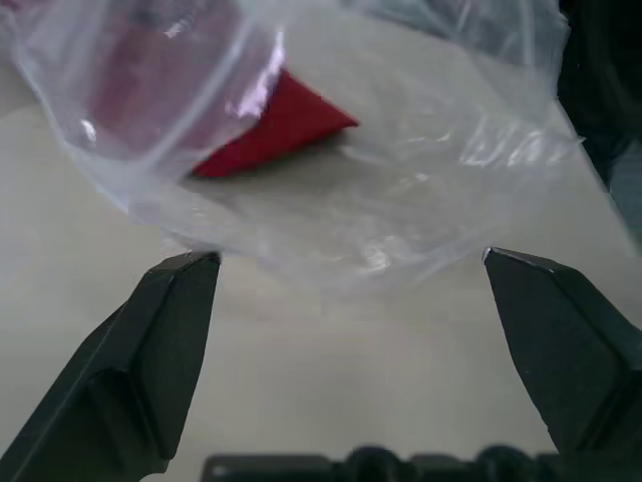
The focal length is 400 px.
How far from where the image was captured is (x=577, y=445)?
0.066 meters

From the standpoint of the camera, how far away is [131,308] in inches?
2.68

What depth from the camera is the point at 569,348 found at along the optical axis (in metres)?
0.070

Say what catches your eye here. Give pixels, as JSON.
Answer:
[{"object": "cap", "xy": [276, 132]}]

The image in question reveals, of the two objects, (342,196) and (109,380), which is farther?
(342,196)

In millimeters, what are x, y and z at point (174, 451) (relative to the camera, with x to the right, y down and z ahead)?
(-27, 38, 72)

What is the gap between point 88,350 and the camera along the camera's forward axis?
0.203 ft

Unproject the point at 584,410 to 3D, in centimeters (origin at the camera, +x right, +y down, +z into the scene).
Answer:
(4.4, 2.8, 6.6)

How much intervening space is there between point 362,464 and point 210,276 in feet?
0.187

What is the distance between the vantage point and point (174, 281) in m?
0.074

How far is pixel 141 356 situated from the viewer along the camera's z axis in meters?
0.061

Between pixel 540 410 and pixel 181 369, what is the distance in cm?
7.0

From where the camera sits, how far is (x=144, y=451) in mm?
66

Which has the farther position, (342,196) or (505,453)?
(342,196)

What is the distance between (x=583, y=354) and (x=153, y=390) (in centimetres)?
7.2

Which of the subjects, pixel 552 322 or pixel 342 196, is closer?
pixel 552 322

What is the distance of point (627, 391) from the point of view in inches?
2.32

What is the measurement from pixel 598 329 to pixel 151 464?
80mm
